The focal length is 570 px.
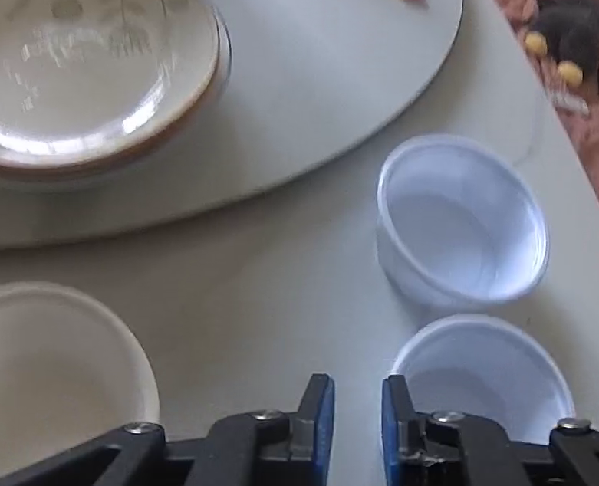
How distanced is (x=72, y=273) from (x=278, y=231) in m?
0.128

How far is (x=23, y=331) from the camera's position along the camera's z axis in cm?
27.8

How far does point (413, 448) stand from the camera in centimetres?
10.6

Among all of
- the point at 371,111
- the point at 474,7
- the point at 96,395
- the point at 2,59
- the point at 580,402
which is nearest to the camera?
the point at 96,395

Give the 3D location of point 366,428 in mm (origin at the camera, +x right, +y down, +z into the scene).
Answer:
(37, 104, 314)

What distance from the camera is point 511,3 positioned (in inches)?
47.96

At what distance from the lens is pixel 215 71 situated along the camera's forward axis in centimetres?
32.0

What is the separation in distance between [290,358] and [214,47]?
0.185 meters

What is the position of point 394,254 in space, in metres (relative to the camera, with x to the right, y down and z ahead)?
(0.055, 0.006, 0.334)

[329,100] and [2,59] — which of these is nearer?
[2,59]

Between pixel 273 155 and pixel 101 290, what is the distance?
0.134 meters

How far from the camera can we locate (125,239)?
333mm

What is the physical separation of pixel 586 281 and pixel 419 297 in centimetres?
15.9

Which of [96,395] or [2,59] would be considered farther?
[2,59]

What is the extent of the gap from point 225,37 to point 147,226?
126 millimetres

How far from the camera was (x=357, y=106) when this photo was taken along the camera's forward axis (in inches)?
15.83

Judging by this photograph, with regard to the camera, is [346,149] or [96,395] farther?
[346,149]

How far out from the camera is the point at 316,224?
14.58 inches

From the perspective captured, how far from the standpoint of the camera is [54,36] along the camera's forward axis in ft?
1.112

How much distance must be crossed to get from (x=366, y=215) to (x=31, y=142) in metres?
0.216

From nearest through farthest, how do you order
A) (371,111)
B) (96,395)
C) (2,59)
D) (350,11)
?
(96,395) → (2,59) → (371,111) → (350,11)

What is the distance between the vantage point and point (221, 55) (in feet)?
1.089

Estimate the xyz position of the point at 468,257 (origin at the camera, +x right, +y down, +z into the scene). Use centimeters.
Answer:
(11.6, 0.9, 38.8)
